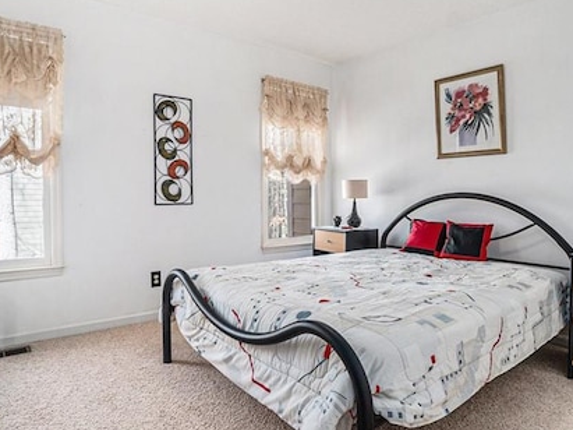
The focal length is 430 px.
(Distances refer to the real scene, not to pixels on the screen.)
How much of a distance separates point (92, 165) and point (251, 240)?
1654 mm

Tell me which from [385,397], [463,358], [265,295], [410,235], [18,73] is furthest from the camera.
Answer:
[410,235]

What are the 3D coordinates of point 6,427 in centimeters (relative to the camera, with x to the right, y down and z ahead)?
(-132, 100, 213)

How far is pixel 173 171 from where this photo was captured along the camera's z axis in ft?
12.5

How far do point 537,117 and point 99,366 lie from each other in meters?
3.61

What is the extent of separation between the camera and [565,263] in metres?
3.11

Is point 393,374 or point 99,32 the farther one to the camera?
point 99,32

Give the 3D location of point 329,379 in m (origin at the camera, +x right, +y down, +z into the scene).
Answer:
(0.16, 0.59, 1.60)

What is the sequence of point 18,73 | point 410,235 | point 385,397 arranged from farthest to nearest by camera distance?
point 410,235, point 18,73, point 385,397

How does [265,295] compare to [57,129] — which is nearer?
[265,295]

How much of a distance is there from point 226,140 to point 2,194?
6.12ft

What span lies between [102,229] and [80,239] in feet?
0.58

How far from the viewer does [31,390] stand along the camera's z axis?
99.0 inches

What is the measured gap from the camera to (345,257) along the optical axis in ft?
11.3

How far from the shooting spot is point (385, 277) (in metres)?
2.66

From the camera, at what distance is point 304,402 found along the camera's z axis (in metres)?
1.67

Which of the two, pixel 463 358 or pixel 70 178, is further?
pixel 70 178

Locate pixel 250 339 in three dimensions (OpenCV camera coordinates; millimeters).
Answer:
(-158, 546, 1926)

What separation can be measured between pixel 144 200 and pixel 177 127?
0.71 m

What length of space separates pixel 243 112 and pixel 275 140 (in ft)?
1.54

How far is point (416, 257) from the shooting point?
11.2ft

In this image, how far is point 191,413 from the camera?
224 cm

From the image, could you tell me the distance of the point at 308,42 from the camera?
424cm
